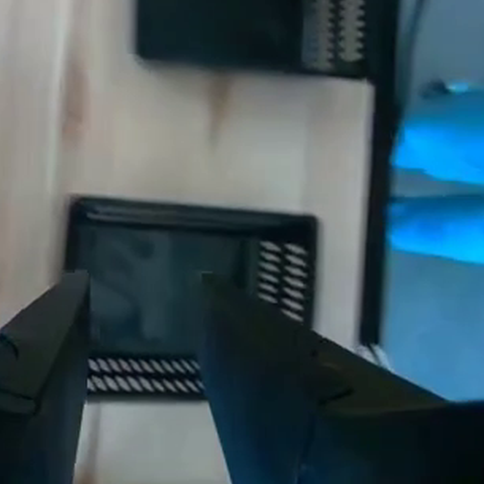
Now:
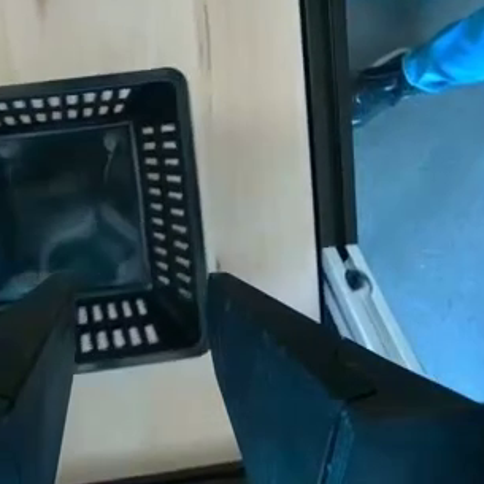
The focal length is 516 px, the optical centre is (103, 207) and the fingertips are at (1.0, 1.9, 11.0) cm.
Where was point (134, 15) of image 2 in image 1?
[267, 165]
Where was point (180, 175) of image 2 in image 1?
[304, 283]
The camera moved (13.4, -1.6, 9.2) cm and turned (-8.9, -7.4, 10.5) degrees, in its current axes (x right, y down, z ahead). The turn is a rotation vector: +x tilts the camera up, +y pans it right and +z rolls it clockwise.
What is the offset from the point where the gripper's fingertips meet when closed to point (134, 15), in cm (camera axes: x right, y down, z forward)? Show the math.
Match in image 1: (267, 165)
Lens distortion: small
Without the rotation = (267, 165) rotated by (8.9, 7.4, -10.5) degrees = (331, 40)
Disparity in x = 331 - 134 = 197 px
Pixels from centre = 331 - 103 = 228 px
Depth = (focal length * move right - pixels from centre * move ahead) / disparity = (516 * 13.4 - 228 * 9.2) / 197 = (6914.4 - 2097.6) / 197 = 4816.8 / 197 = 24.5 cm
Right of the camera = (x - centre x) * depth / focal length = (134 - 103) * 24.5 / 516 = 1.5 cm
Down from the camera = (y - centre y) * depth / focal length = (15 - 207) * 24.5 / 516 = -9.1 cm
Offset = (right, down, depth) - fingertips = (1.5, -9.1, 24.5) - (1.0, 1.9, 11.0) = (0.5, -11.0, 13.5) cm
Between the fingers? no
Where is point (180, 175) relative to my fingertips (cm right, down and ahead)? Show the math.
Match in image 1: (304, 283)
Lens distortion: small
Without the rotation = (304, 283) rotated by (8.9, 7.4, -10.5) degrees = (388, 159)
Disparity in x = 388 - 180 = 208 px
Pixels from centre = 388 - 103 = 285 px
Depth = (focal length * move right - pixels from centre * move ahead) / disparity = (516 * 13.4 - 285 * 9.2) / 208 = (6914.4 - 2622) / 208 = 4292.4 / 208 = 20.6 cm
Right of the camera = (x - centre x) * depth / focal length = (180 - 103) * 20.6 / 516 = 3.1 cm
Down from the camera = (y - centre y) * depth / focal length = (175 - 207) * 20.6 / 516 = -1.3 cm
Offset = (right, down, depth) - fingertips = (3.1, -1.3, 20.6) - (1.0, 1.9, 11.0) = (2.1, -3.2, 9.6) cm
Between the fingers? no
